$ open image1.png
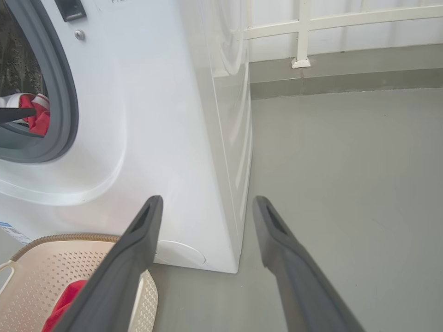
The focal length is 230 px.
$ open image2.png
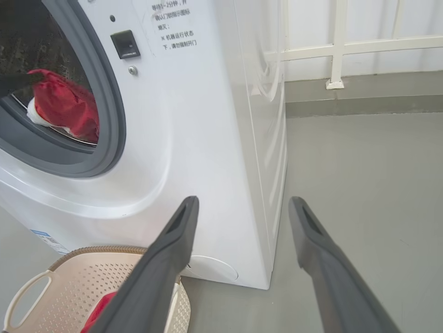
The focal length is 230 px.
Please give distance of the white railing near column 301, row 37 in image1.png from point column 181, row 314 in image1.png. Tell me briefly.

Roughly 0.859 m.

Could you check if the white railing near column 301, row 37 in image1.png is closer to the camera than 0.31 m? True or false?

False

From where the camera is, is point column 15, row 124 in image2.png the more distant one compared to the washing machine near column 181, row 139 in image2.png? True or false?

True

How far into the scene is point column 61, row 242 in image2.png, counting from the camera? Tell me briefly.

Close to 0.525 m.

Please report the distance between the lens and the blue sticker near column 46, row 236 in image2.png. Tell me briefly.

Somewhere near 0.534 m.

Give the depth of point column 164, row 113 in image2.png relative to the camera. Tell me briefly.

Maybe 0.223 m.

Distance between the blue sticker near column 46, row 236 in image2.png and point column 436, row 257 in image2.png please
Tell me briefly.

My estimate is 0.811 m.

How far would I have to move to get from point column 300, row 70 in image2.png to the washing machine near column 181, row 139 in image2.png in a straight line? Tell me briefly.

roughly 0.799 m

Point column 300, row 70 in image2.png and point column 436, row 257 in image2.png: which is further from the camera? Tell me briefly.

I think point column 300, row 70 in image2.png.

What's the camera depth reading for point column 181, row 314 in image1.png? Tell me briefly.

Point column 181, row 314 in image1.png sits about 0.373 m away.

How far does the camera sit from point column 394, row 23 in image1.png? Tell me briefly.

Close to 0.811 m.

